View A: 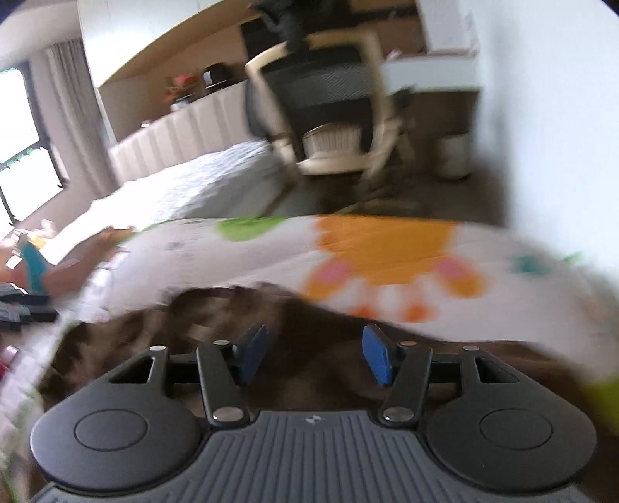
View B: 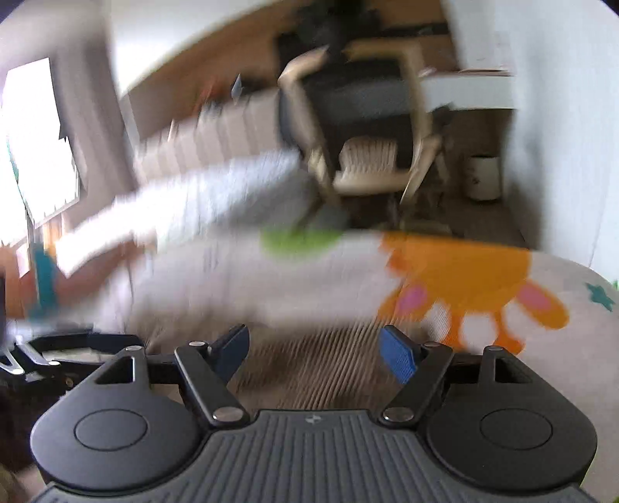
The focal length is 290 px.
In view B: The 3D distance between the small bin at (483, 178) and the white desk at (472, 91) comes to 643 mm.
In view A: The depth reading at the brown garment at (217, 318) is 286 mm.
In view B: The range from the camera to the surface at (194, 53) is 1452 mm.
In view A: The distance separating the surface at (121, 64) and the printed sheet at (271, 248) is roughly 2066 mm.
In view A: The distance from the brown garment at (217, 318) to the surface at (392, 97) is 912 mm.
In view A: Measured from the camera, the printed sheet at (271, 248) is 367 mm away.
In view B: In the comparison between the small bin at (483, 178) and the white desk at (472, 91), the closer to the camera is the white desk.
